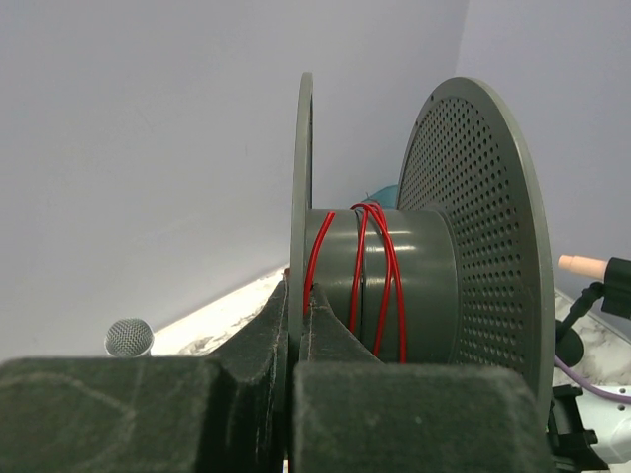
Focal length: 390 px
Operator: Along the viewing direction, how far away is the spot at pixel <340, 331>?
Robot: 96 mm
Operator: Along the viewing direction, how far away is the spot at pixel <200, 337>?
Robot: 799 mm
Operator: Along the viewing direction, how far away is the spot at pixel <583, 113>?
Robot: 718 mm
